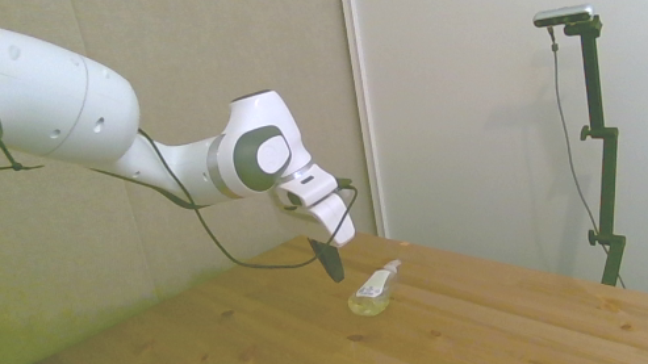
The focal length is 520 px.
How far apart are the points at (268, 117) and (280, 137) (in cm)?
3.8
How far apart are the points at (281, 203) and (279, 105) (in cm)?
15.1
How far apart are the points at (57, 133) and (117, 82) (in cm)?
8.0
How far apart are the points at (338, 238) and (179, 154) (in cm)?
25.7
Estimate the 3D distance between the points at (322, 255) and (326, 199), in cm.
14.3
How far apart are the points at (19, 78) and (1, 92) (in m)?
0.018
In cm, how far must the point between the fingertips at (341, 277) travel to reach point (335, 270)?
2.9
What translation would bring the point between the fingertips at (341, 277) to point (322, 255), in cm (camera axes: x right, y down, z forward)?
-2.9, -4.3, -2.3
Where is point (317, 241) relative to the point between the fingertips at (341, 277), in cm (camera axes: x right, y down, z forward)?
-3.5, -7.0, -4.0
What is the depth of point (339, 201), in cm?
78.5
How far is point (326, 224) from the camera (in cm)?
77.0
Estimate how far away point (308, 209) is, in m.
0.778
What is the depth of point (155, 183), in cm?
70.4
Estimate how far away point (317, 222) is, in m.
0.802
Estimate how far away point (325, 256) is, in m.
0.874
